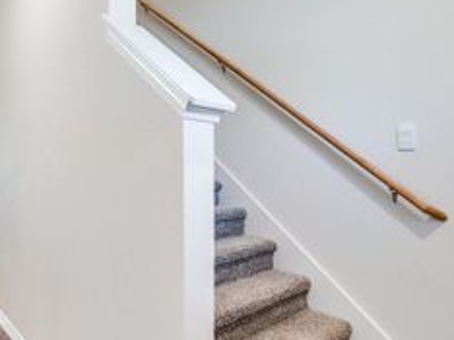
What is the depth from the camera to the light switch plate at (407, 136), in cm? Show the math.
Edges: (406, 122), (406, 151)
Real size across the line of sight ~ 13.5 cm
Size in pixels = 151 - 122 = 29 px
Focal length ~ 370 px
Distance from the camera = focal length * real size / size in pixels = 370 * 13.5 / 29 = 172.2 cm
